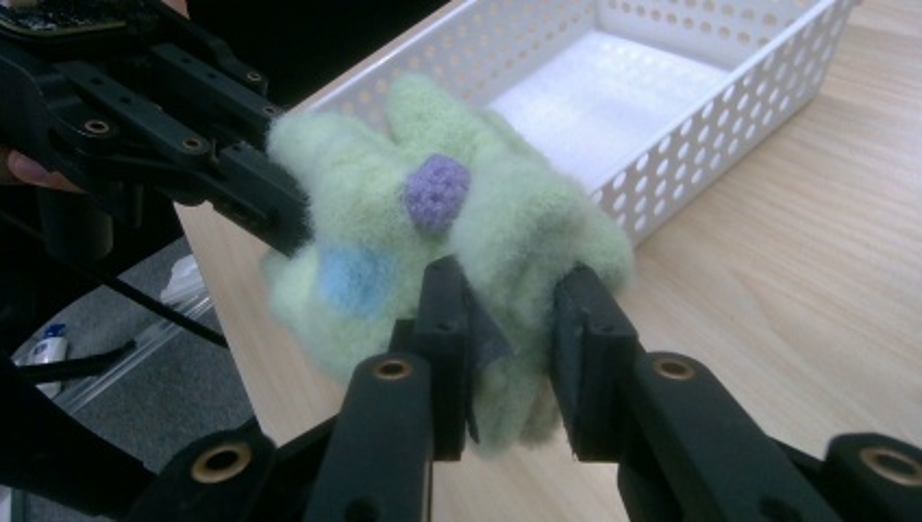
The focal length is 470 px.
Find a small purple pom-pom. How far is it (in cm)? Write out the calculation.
Location: (435, 185)
Opposite edges: (407, 179), (460, 205)
Size in pixels = √((460 - 407)² + (205 - 179)²) = 59 px
Actual size ≈ 1.2 cm
Depth = focal length × actual size / size in pixels = 470 × 1.2 / 59 = 9.6 cm
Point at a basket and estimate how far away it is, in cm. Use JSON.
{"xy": [644, 88], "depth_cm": 35.0}
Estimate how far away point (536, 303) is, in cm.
9.2
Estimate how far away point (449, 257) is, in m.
0.097
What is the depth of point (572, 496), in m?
0.217
